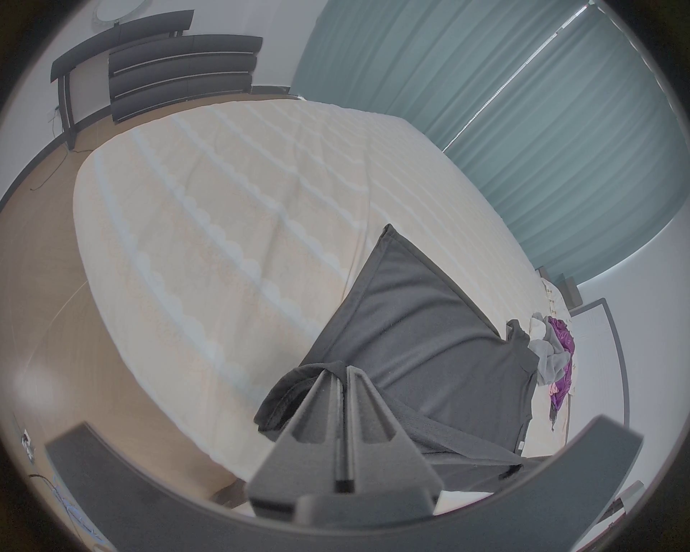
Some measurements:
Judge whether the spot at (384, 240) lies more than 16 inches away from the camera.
no

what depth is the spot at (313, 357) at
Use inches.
6.4

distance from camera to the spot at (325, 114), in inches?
16.7

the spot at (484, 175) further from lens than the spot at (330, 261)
yes

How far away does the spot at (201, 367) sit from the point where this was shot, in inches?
4.7

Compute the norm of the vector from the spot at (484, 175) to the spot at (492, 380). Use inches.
57.3

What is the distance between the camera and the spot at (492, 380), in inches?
10.3

